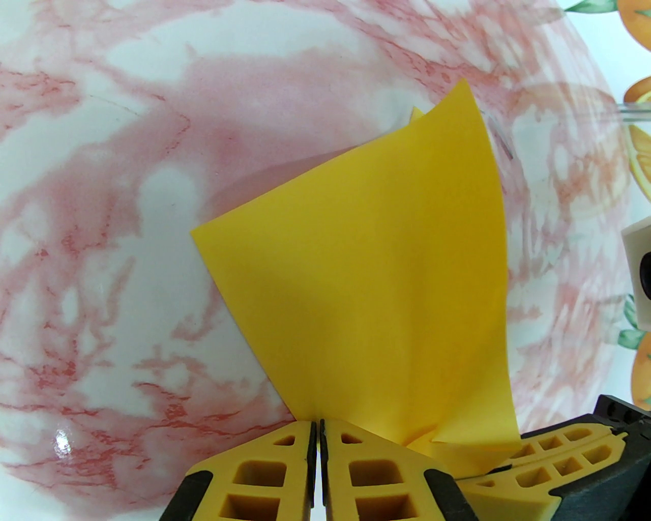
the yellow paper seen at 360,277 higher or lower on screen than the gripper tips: higher
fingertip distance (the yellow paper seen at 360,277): 45mm
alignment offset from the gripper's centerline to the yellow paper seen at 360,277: 18mm right and 37mm up
